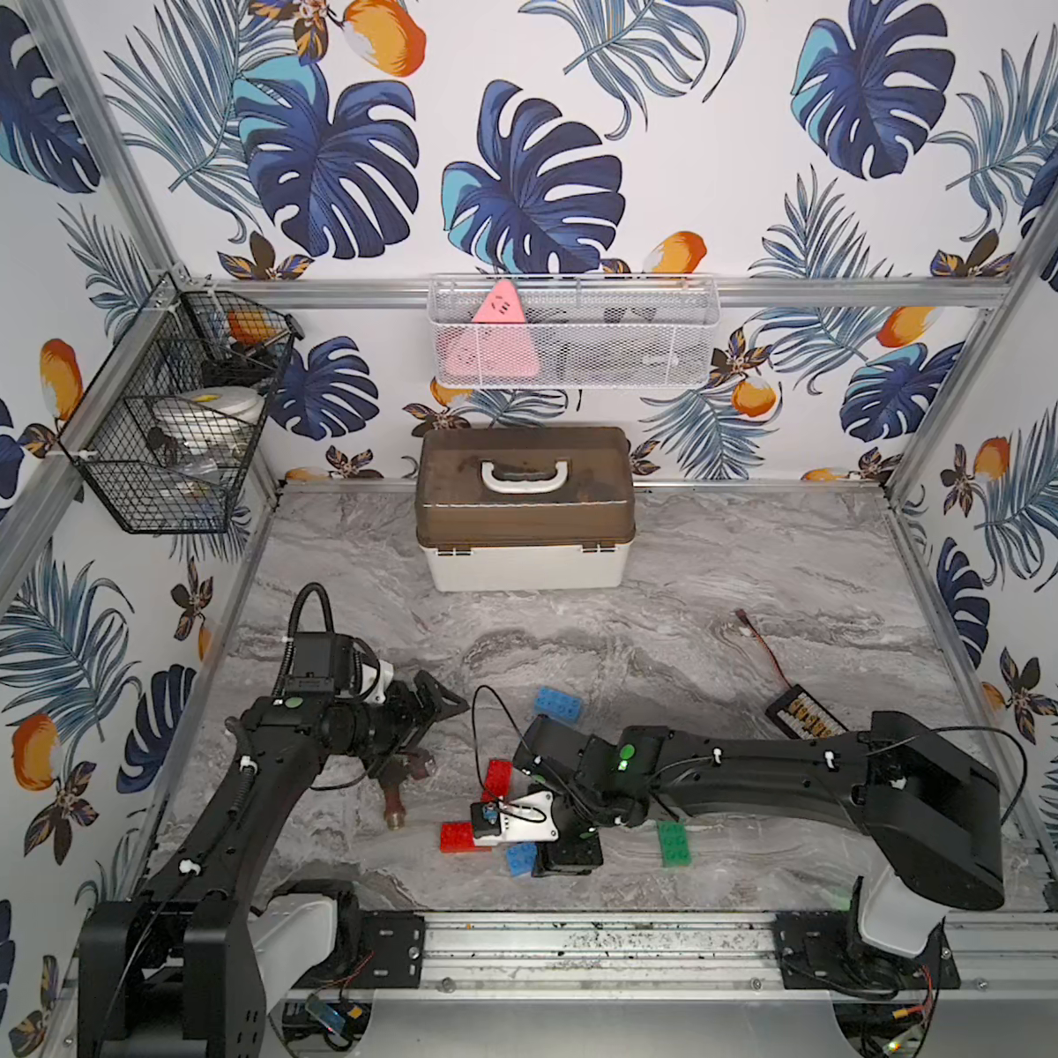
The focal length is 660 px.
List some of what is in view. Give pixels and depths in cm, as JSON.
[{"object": "brown lidded storage box", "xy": [561, 516], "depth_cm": 95.8}]
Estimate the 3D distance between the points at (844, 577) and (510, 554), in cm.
57.6
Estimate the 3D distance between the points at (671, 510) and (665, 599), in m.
0.206
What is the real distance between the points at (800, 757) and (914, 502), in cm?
91.6
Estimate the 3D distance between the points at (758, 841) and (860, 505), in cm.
66.8
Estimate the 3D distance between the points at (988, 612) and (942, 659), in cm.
9.9
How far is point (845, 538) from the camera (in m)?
1.172
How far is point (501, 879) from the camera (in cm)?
81.3
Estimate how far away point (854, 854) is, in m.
0.832
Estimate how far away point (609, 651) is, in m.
1.019
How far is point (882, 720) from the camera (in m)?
0.487
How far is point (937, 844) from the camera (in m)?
0.440
